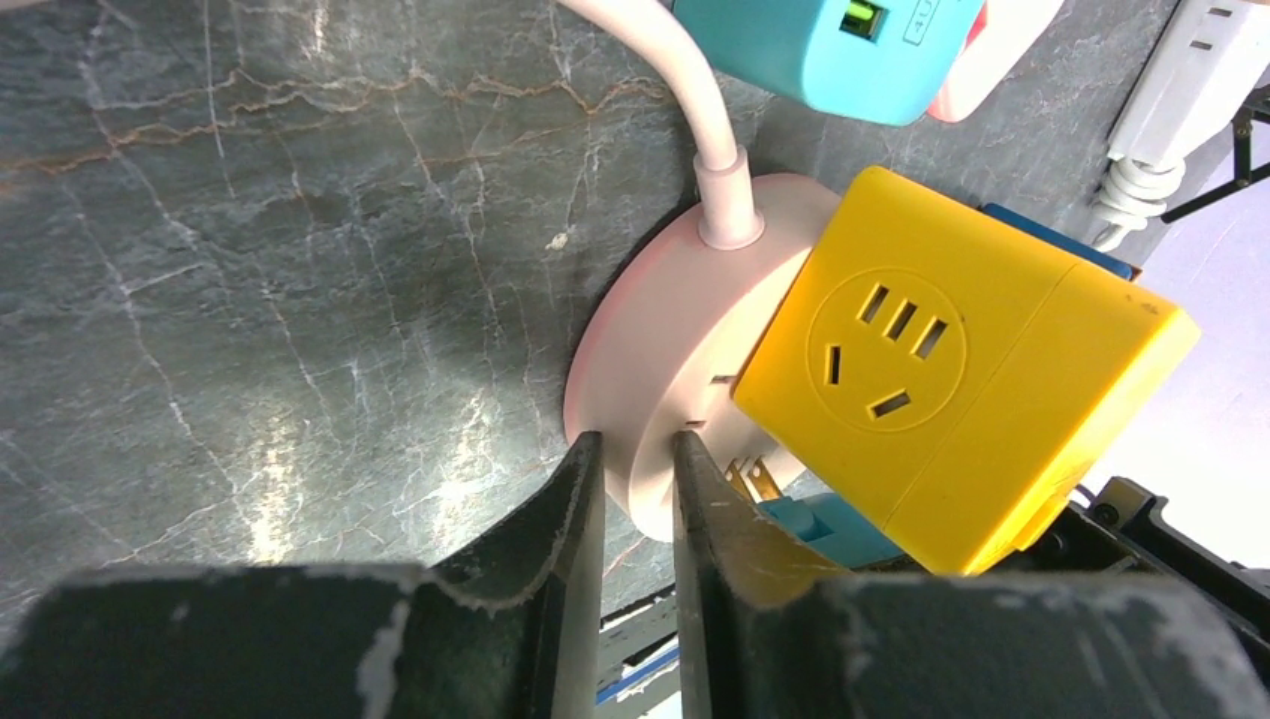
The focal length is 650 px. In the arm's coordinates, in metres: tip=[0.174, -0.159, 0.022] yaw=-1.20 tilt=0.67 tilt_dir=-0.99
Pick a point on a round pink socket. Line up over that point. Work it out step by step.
Round pink socket: at (659, 375)
Where the gripper would land: (636, 442)
Offset right in the picture ~ 0.005 m
Offset up in the picture ~ 0.022 m
Picture right, in the arm's axes = (cos(yaw), sin(yaw)) = (cos(-1.20), sin(-1.20)) = (0.362, -0.932)
Picture up, in the arm's axes = (-sin(yaw), cos(yaw)) = (0.932, 0.362)
Move = offset right * picture right + offset up * picture up = 0.005 * (0.362, -0.932) + 0.022 * (0.932, 0.362) = (0.022, 0.003) m
Goal = tip + move = (0.174, -0.159) + (0.022, 0.003) = (0.196, -0.156) m
Distance to move = sqrt(0.022**2 + 0.003**2) = 0.022 m
Lined up before the move (within 0.02 m)? 0.022 >= 0.02, so no
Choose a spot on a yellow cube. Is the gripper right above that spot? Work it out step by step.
Yellow cube: at (959, 375)
Where the gripper would land: (636, 442)
Offset right in the picture ~ 0.037 m
Offset up in the picture ~ 0.036 m
Picture right, in the arm's axes = (cos(yaw), sin(yaw)) = (cos(-1.20), sin(-1.20)) = (0.362, -0.932)
Picture up, in the arm's axes = (-sin(yaw), cos(yaw)) = (0.932, 0.362)
Move = offset right * picture right + offset up * picture up = 0.037 * (0.362, -0.932) + 0.036 * (0.932, 0.362) = (0.047, -0.021) m
Goal = tip + move = (0.174, -0.159) + (0.047, -0.021) = (0.221, -0.180) m
Distance to move = sqrt(0.047**2 + (-0.021)**2) = 0.051 m
Lined up (within 0.02 m)? 0.051 >= 0.02, so no
